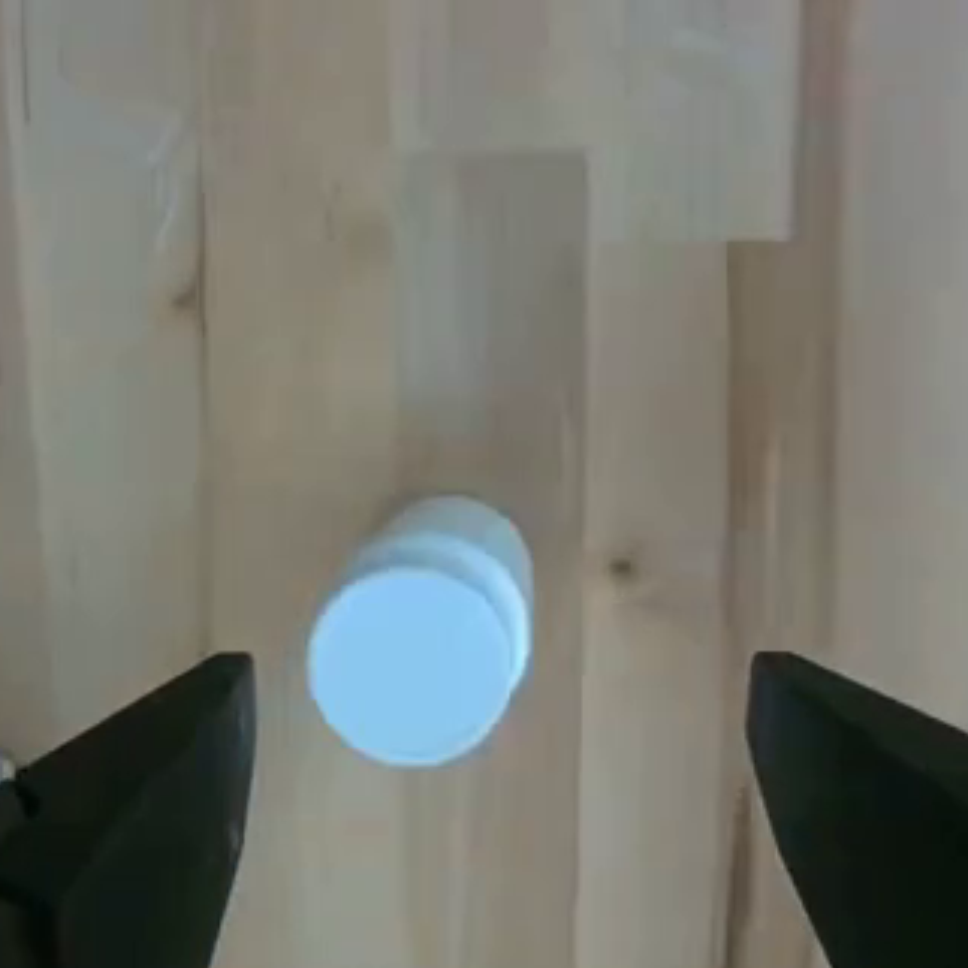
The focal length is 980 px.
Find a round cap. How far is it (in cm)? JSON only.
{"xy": [414, 652], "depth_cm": 16.5}
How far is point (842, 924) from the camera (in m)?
0.089
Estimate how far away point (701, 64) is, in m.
0.209
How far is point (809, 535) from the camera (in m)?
0.224
